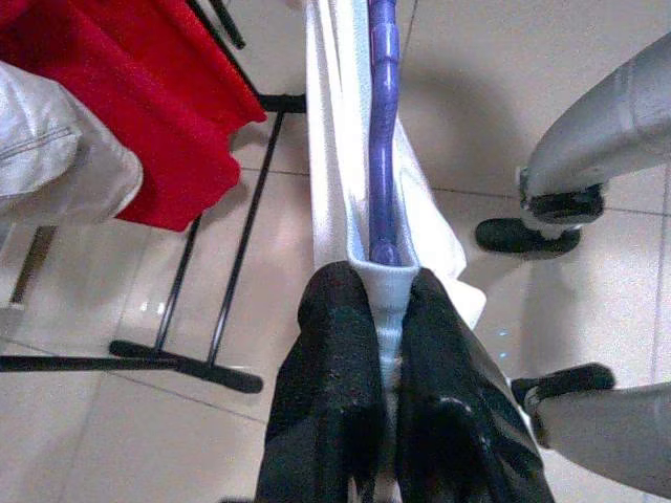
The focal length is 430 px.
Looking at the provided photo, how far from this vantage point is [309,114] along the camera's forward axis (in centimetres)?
12.4

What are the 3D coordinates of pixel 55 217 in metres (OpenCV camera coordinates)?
(-0.368, -0.048, 0.546)

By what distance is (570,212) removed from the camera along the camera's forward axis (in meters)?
0.511

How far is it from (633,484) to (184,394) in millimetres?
834

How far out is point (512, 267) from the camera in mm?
822

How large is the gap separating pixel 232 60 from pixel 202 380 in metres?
0.705

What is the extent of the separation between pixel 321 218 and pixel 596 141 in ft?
1.248

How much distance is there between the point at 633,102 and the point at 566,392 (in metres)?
0.301

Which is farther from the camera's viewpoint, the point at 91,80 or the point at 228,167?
the point at 228,167

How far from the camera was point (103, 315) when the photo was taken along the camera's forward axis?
1056 mm

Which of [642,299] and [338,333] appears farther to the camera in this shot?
[642,299]

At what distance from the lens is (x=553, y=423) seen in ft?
1.490

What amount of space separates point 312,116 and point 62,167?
0.465 metres

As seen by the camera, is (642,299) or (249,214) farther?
(249,214)

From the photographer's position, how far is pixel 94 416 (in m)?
0.972

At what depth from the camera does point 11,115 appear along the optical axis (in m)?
0.411

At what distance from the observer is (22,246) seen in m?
1.114

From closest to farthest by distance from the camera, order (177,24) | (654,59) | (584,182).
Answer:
1. (654,59)
2. (584,182)
3. (177,24)

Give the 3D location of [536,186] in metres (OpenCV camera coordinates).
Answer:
(0.240, -0.083, 0.513)

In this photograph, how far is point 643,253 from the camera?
76.5 centimetres

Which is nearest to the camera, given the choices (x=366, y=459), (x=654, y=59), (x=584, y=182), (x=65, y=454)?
(x=366, y=459)

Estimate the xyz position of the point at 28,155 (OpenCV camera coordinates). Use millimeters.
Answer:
(-318, -102, 433)

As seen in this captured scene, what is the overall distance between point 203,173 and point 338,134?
0.729 m
